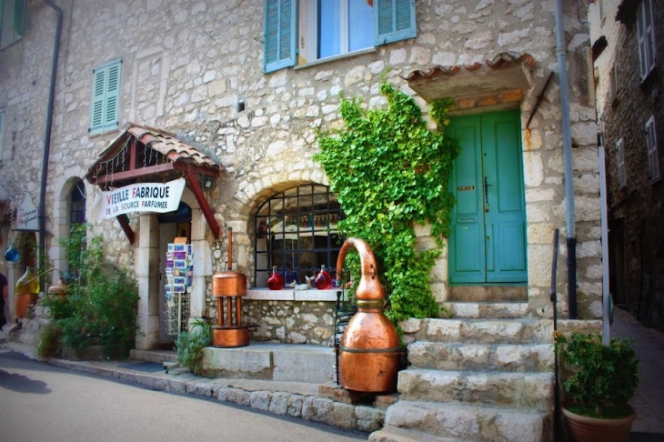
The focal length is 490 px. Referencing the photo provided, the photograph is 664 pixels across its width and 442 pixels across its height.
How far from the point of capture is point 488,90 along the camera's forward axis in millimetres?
5387

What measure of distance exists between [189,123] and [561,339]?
613cm

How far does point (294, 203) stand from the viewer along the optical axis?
7.11m

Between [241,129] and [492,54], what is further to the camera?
[241,129]

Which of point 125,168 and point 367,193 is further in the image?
point 125,168

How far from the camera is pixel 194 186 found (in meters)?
6.88

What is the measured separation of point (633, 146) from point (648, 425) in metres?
9.29

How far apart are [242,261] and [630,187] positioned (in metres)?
10.1

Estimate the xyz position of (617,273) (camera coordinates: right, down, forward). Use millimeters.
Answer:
(8058, 1478, 13969)

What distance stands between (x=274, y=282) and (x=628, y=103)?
10.2 m

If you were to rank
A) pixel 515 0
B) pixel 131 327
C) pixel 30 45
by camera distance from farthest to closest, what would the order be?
pixel 30 45, pixel 131 327, pixel 515 0

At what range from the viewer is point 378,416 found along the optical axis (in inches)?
180

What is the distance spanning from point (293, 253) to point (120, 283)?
3.06 m

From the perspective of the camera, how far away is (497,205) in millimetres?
5574

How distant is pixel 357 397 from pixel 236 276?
8.40 feet

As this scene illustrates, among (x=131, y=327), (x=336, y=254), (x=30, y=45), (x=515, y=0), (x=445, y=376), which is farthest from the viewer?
(x=30, y=45)

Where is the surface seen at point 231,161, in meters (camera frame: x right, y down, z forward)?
(-1.49, -0.88, 7.31)

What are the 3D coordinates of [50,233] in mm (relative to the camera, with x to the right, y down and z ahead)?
(-5655, 247, 9930)

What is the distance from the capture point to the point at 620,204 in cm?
1320

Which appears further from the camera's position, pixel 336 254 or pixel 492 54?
pixel 336 254

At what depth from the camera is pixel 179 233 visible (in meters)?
8.36

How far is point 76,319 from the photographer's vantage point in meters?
7.77

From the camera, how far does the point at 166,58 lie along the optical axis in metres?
8.28
